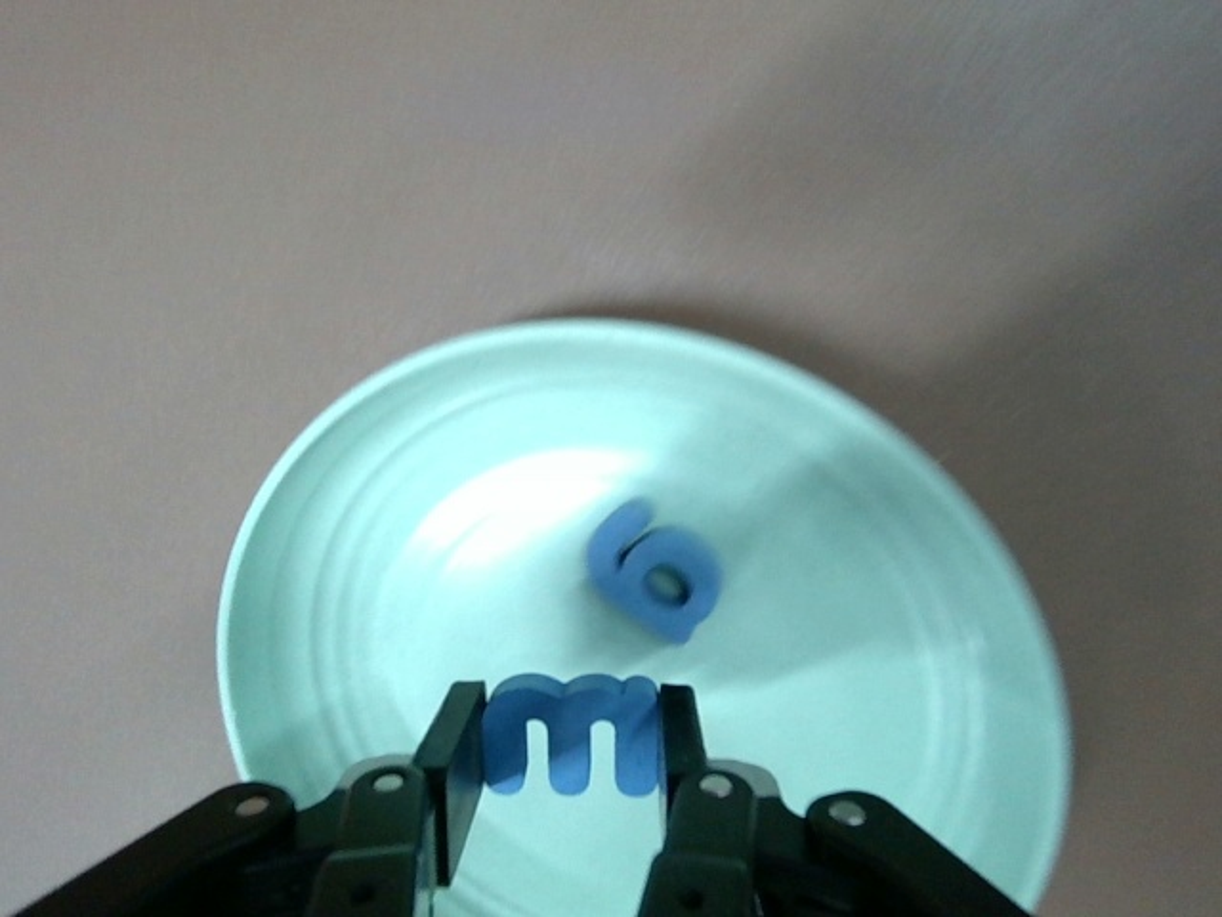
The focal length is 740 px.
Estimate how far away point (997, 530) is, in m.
0.166
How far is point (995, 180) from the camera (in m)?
0.149
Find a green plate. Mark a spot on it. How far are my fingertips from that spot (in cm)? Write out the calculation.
Where the fingertips would meet: at (570, 746), depth ≈ 16.4 cm
Green plate: at (871, 654), depth ≈ 17.2 cm
Ahead = object depth − fingertip depth = 17.2 − 16.4 = 0.8 cm
Right of the fingertips ≈ 7.0 cm
Down from the fingertips ≈ -1.9 cm
Distance = √(ahead² + right² + down²) = √(0.8² + 7.0² + (-1.9)²) = 7.3 cm
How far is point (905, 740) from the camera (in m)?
0.174
